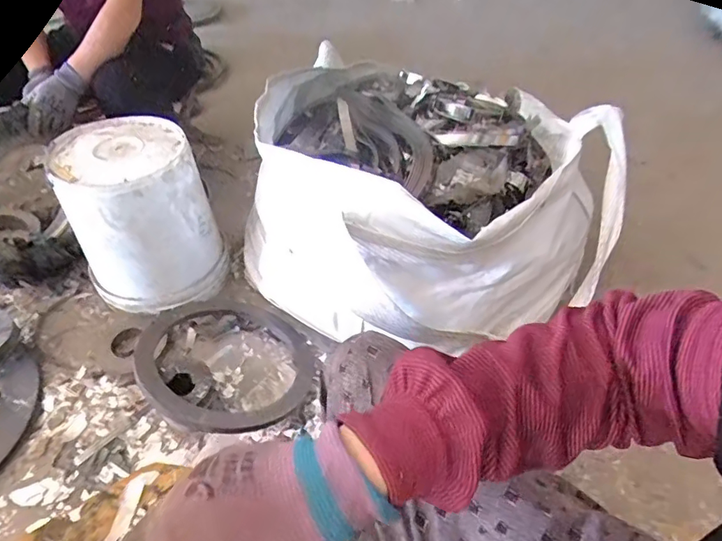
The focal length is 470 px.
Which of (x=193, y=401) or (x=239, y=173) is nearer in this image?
(x=193, y=401)

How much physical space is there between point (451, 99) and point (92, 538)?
95.9 cm

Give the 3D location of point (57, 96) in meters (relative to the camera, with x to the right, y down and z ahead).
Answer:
(-0.675, -0.386, 1.046)

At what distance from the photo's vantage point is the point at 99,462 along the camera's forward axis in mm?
875

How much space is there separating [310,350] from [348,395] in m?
0.56

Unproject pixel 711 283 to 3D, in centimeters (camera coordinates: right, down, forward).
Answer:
(105.9, 3.9, 142.6)

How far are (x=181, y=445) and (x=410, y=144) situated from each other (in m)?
0.73

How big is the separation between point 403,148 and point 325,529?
77.9cm

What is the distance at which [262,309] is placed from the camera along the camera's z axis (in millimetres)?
1138

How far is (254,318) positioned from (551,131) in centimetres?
78.5

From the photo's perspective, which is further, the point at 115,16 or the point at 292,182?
the point at 115,16

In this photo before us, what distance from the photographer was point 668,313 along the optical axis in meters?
0.28

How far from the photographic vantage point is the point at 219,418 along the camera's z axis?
836mm

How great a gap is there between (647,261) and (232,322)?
44.02 inches

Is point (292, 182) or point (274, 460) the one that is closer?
point (274, 460)

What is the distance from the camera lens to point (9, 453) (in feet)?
2.92

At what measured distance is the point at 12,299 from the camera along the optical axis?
3.757 ft

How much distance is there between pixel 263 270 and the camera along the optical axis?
1109mm

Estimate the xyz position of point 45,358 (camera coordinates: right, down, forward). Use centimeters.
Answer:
(-68.6, 19.0, 102.3)

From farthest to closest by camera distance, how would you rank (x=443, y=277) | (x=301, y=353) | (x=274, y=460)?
(x=301, y=353) > (x=443, y=277) > (x=274, y=460)

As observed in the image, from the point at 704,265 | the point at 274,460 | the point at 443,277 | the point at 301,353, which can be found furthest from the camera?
the point at 704,265

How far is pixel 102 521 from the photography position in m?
0.57

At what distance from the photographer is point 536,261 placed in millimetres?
861
